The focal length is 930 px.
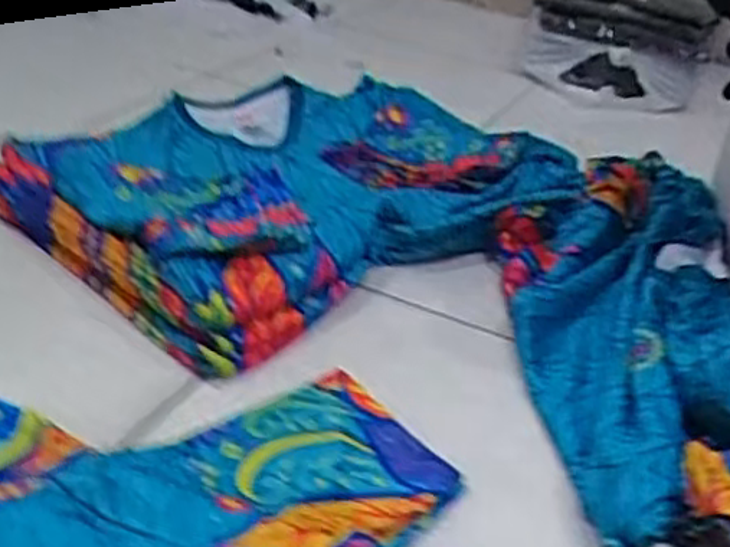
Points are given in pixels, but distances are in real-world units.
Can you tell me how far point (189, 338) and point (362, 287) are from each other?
185 millimetres

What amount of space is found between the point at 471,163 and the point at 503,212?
86mm

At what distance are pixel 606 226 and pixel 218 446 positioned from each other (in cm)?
50.1

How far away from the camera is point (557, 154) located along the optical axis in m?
1.04

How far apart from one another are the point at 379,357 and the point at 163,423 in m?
0.19

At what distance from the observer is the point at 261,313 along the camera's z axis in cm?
77.5

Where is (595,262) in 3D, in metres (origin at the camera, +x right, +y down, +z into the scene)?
(0.235, -0.011, 0.942)

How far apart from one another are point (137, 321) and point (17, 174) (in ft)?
0.72

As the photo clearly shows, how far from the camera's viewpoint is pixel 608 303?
2.879 feet

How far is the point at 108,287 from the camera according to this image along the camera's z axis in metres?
0.81

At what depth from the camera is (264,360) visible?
0.77m

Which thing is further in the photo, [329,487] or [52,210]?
[52,210]

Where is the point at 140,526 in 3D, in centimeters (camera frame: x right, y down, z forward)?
(-14.2, 16.0, 59.8)

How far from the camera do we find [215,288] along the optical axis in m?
0.74

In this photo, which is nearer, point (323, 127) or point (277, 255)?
point (277, 255)

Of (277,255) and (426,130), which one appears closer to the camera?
(277,255)

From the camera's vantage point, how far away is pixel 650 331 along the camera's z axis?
0.80m

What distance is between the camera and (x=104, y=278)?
0.81 meters

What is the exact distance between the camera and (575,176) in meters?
1.02

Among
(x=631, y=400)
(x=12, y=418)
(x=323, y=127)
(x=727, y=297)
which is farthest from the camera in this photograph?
(x=323, y=127)

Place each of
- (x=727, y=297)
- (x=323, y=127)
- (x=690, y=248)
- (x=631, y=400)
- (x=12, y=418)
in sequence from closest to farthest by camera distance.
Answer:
1. (x=12, y=418)
2. (x=631, y=400)
3. (x=727, y=297)
4. (x=690, y=248)
5. (x=323, y=127)

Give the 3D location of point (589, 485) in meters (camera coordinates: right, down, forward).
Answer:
(0.161, 0.152, 0.662)

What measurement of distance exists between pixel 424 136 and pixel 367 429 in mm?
455
